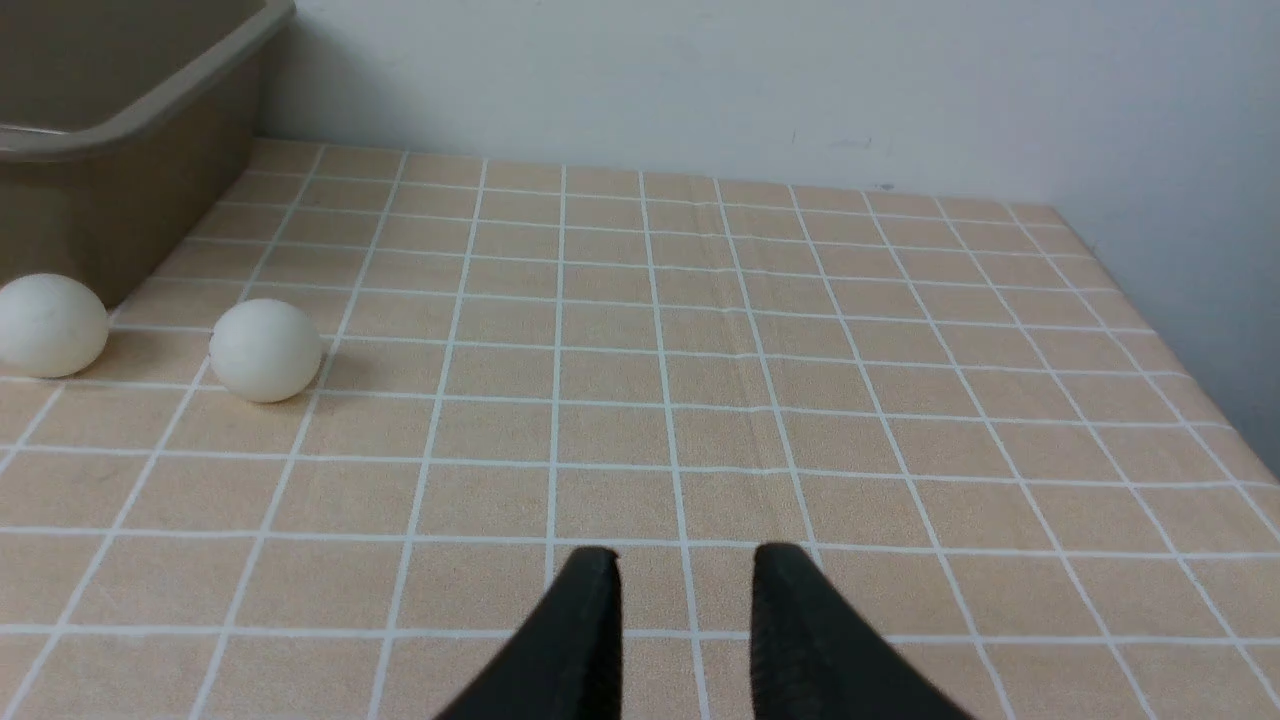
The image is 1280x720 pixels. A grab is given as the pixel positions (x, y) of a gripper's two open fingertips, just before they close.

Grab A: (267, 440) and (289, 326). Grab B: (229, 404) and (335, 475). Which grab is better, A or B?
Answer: A

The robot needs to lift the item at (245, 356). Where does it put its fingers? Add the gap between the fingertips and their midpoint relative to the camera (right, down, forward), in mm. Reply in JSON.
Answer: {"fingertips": [[183, 351], [357, 409]], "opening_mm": 80, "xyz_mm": [-153, 1, 357]}

